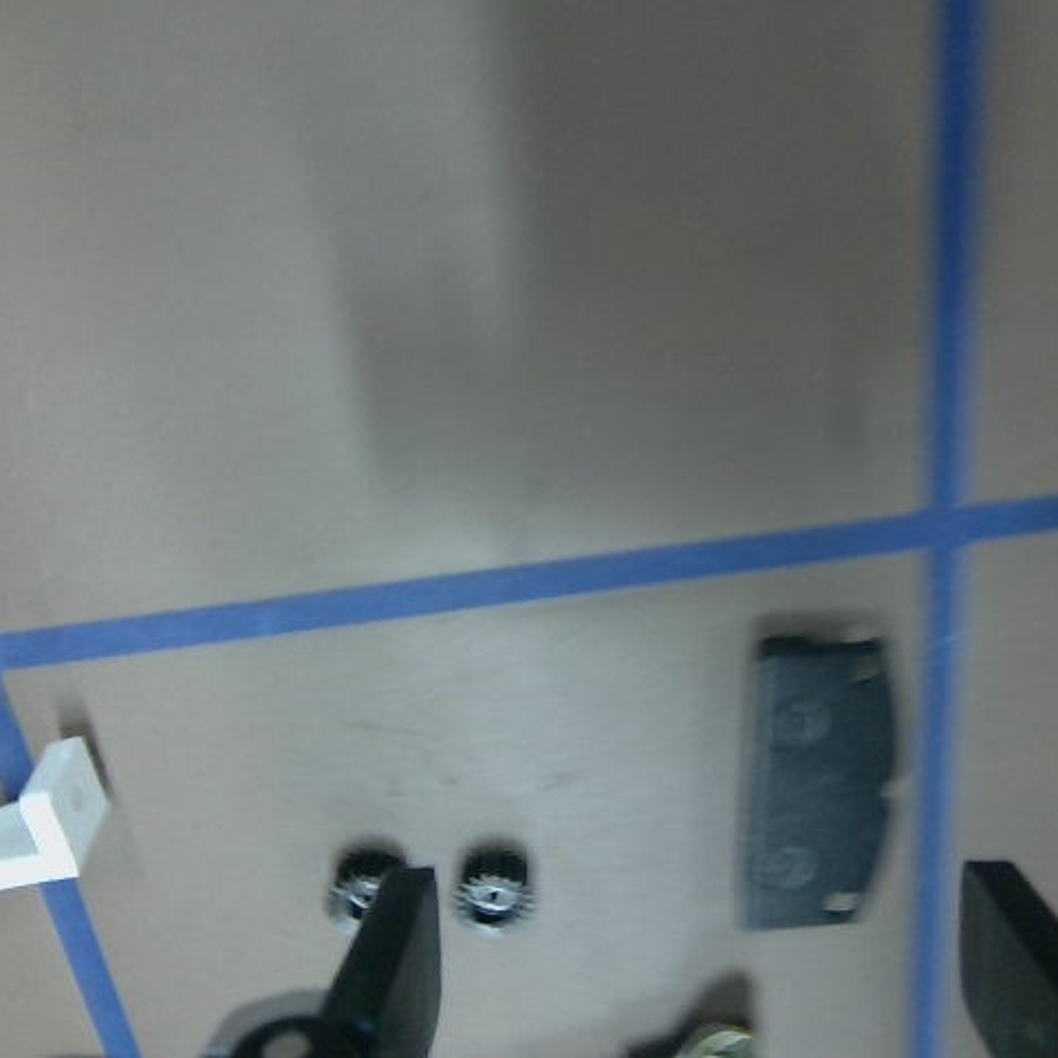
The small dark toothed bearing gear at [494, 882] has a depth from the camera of 27.8 centimeters.
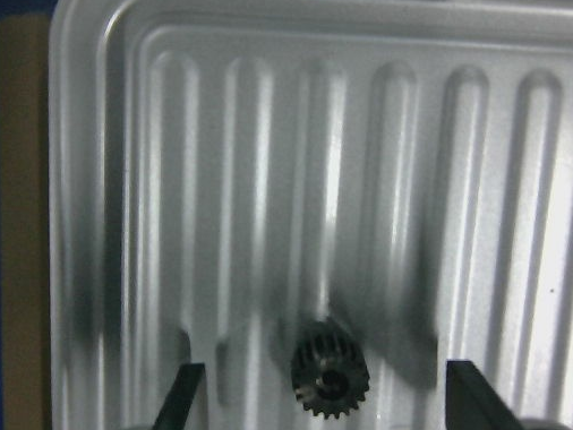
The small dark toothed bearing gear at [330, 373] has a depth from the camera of 14.8 centimeters.
